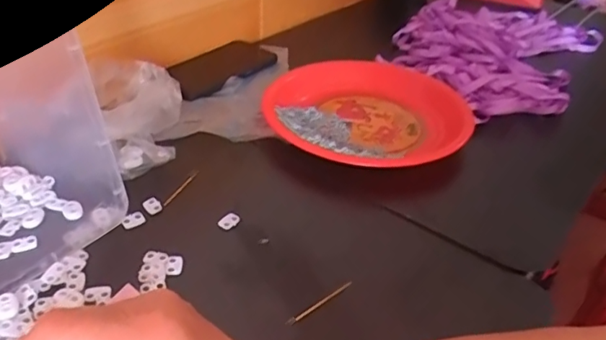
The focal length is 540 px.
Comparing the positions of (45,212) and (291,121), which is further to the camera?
(291,121)

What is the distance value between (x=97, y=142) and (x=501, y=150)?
0.508 metres

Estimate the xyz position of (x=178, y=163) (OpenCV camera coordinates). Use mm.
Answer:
(-121, -7, 530)

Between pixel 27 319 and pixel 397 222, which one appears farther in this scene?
pixel 397 222

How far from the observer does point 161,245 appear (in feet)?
1.457

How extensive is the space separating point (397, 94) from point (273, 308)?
0.361 m

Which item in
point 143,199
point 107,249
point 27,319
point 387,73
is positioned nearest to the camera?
point 27,319

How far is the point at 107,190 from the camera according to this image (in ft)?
1.478

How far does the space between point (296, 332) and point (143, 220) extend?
0.558 ft

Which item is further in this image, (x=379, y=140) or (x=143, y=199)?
(x=379, y=140)

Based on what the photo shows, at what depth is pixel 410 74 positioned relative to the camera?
68.8cm

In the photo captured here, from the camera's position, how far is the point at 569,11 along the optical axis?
1.050 metres

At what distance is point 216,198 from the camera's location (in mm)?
496

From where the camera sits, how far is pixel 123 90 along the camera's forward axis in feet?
1.831

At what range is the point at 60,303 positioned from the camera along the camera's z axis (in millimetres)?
388

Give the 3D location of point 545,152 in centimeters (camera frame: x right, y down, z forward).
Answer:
(31.3, -2.3, 70.2)

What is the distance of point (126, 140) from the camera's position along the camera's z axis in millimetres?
528

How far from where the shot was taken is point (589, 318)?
1.217m

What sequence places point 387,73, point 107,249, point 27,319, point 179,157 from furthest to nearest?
point 387,73
point 179,157
point 107,249
point 27,319

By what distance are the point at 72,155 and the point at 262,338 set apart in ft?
0.718

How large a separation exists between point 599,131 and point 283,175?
71.2cm

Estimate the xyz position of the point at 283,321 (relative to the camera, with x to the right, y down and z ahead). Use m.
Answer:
(-0.014, 0.111, 0.397)

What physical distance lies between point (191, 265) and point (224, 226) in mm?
51
